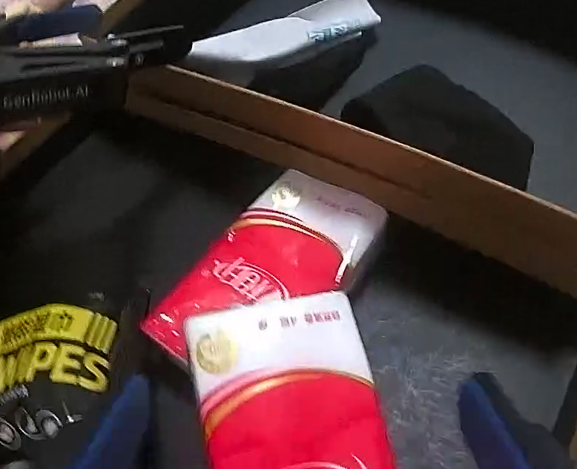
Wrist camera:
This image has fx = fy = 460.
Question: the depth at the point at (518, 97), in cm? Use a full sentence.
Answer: From the lens, the point at (518, 97) is about 21.2 cm away.

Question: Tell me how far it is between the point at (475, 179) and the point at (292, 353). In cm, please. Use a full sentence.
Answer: A string stretched from the point at (475, 179) to the point at (292, 353) would measure 8.6 cm.

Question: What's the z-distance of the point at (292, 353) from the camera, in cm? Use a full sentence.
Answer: The point at (292, 353) appears at a camera distance of 13.1 cm.

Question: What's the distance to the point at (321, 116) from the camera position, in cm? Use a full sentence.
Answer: From where the picture was taken, the point at (321, 116) is about 17.5 cm away.

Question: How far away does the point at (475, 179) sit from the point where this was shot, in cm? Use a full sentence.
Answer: The point at (475, 179) has a depth from the camera of 14.9 cm.

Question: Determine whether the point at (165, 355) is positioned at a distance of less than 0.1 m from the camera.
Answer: No.

